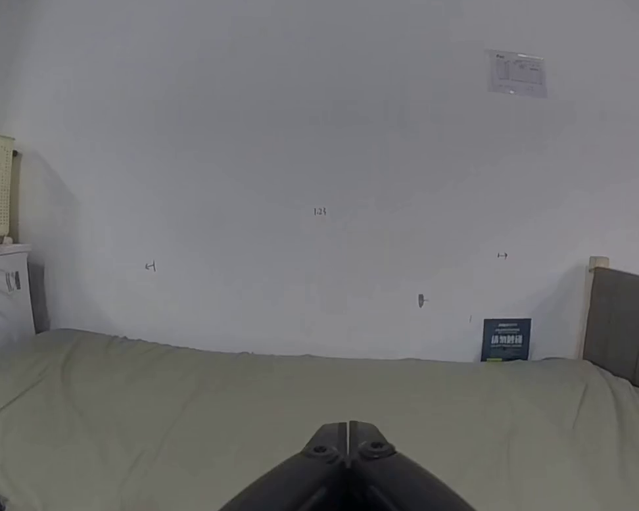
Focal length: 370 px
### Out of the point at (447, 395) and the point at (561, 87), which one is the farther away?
Comparing the point at (561, 87) and the point at (447, 395), the more distant object is the point at (561, 87).

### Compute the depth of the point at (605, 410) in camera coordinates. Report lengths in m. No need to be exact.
The distance from the camera to the point at (605, 410) is 0.63 metres.

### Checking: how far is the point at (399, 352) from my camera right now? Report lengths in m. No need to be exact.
The depth of the point at (399, 352) is 1.22 metres.

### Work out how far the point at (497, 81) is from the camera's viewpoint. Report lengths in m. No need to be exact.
Measured from the camera, the point at (497, 81) is 1.10 metres away.

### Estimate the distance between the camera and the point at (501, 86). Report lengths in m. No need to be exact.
Seen from the camera, the point at (501, 86) lies at a depth of 1.10 metres.

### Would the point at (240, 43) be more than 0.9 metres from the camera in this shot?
yep

